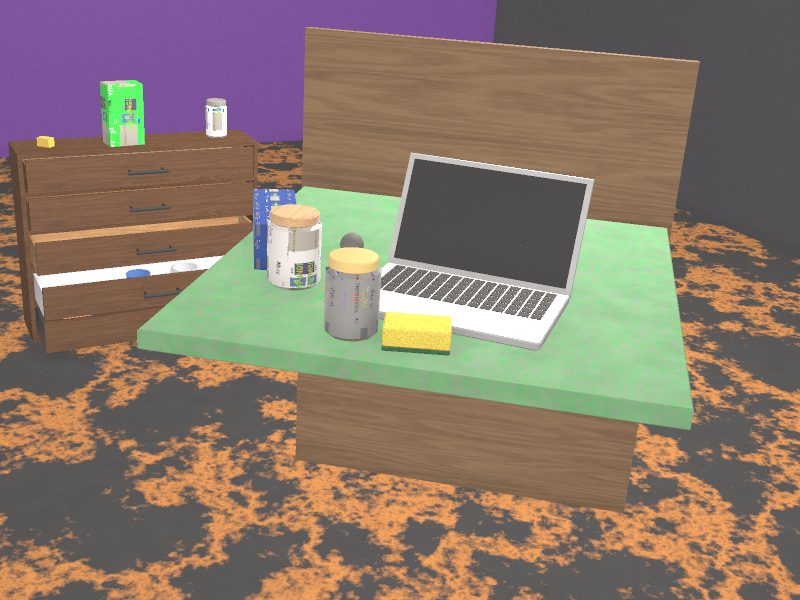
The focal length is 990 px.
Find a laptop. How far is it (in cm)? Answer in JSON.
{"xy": [486, 248], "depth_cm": 156.3}
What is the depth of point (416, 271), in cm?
157.5
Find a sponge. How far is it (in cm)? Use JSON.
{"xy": [417, 333], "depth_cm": 131.0}
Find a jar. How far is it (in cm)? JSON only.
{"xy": [352, 294], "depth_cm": 131.2}
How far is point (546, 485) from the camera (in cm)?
220.1
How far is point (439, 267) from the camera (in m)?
1.583
